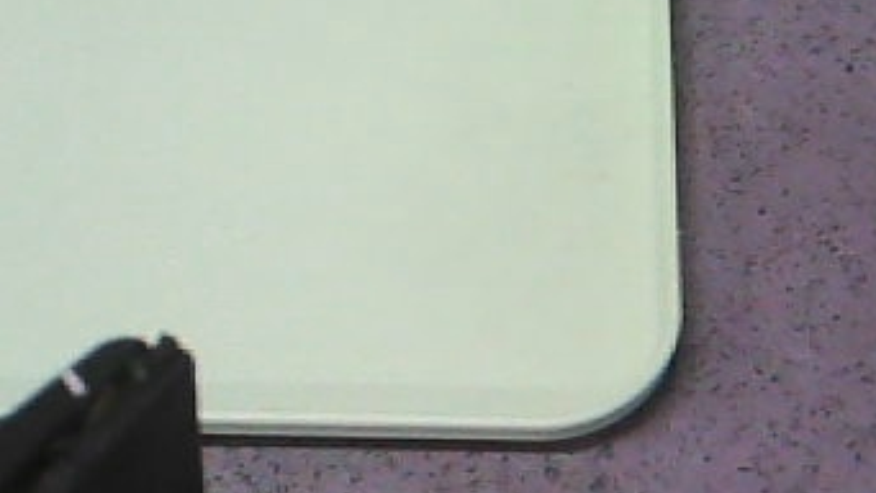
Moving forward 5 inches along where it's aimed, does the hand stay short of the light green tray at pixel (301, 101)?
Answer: Yes
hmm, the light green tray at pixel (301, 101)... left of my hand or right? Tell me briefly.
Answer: Left for the light green tray at pixel (301, 101).
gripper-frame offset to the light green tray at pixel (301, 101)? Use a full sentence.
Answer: You'd move 3.4 inches to the left, 2.9 inches down and 10.2 inches forward.
